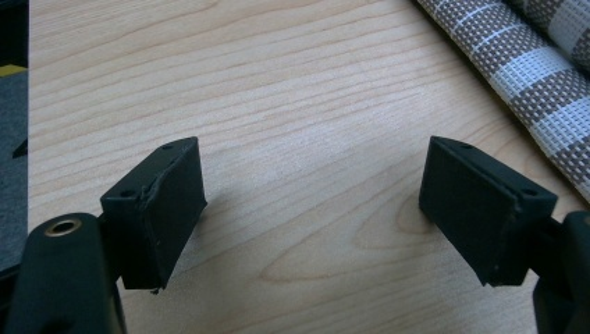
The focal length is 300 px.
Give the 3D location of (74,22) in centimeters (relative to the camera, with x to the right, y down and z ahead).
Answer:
(-10.6, -7.0, 14.4)

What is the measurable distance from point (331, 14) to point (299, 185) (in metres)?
0.088

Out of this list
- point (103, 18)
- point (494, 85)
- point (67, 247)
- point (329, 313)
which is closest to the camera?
point (67, 247)

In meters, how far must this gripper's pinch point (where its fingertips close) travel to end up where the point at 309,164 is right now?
0.004

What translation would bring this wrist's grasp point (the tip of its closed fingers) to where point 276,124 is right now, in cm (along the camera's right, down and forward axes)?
(-1.2, -1.2, 0.9)

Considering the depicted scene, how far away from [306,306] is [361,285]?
18 millimetres

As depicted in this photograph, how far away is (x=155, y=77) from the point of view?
129mm

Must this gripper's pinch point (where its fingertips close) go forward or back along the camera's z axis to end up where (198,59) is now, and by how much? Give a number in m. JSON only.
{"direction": "forward", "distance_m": 0.025}

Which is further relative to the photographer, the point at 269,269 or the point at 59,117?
the point at 59,117

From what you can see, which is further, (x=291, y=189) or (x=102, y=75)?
(x=102, y=75)

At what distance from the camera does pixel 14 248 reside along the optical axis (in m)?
0.707

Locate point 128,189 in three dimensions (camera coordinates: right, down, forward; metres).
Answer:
(-0.036, 0.005, 0.064)

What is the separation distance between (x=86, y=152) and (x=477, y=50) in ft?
0.503

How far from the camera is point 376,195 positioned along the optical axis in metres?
0.104

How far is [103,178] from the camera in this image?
10.9 cm

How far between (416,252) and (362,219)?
0.77 inches

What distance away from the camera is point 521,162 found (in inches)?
4.22

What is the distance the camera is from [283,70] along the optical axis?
0.128 m

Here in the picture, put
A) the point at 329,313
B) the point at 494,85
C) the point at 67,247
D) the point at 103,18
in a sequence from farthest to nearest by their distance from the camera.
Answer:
the point at 103,18, the point at 494,85, the point at 329,313, the point at 67,247

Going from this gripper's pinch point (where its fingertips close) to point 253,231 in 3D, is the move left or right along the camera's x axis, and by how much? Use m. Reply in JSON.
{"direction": "left", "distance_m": 0.018}

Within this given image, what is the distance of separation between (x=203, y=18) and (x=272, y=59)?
0.043 meters

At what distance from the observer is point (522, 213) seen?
61 mm

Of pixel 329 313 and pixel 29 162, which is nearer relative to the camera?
pixel 329 313

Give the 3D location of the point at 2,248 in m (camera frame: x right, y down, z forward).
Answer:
(-0.690, 0.191, 0.707)

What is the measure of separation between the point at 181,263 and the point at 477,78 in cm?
13.3

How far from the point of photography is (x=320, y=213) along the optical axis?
0.102 meters

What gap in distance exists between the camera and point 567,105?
0.315 ft
